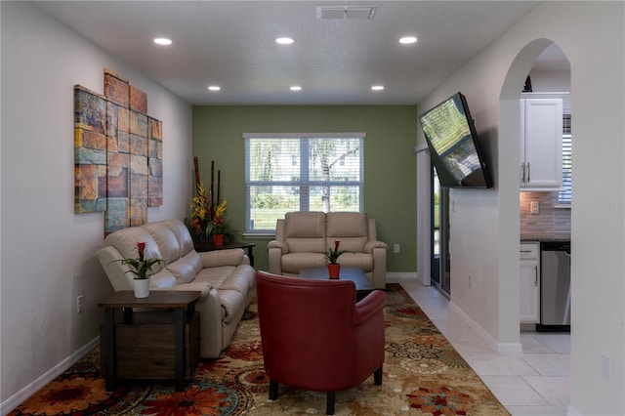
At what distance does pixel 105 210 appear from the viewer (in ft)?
13.0

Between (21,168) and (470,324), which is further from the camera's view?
(470,324)

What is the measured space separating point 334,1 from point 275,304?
1.90 metres

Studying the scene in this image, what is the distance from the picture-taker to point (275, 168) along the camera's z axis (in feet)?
22.9

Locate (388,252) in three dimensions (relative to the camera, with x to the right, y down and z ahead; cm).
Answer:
(109, 64, 697)

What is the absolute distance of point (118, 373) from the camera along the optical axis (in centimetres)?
308

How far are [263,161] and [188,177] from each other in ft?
3.49

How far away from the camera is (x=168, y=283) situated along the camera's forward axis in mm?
3893

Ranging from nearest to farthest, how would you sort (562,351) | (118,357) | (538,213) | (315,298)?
1. (315,298)
2. (118,357)
3. (562,351)
4. (538,213)

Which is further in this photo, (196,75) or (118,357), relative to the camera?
(196,75)

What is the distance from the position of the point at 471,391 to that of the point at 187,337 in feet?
6.00

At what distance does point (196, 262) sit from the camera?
503cm

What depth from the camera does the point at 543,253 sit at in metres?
4.21

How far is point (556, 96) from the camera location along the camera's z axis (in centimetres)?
426

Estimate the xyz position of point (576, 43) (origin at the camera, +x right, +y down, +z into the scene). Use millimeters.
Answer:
(1446, -901, 2650)

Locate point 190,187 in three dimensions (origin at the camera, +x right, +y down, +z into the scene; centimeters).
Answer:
(-170, -29, 677)

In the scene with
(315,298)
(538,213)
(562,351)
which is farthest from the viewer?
(538,213)

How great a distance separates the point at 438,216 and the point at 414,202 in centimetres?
67

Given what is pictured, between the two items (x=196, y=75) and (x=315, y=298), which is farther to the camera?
(x=196, y=75)

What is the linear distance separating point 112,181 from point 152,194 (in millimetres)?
984

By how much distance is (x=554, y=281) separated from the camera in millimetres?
4207

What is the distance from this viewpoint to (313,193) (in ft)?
23.0

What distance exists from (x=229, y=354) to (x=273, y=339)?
1.11 metres
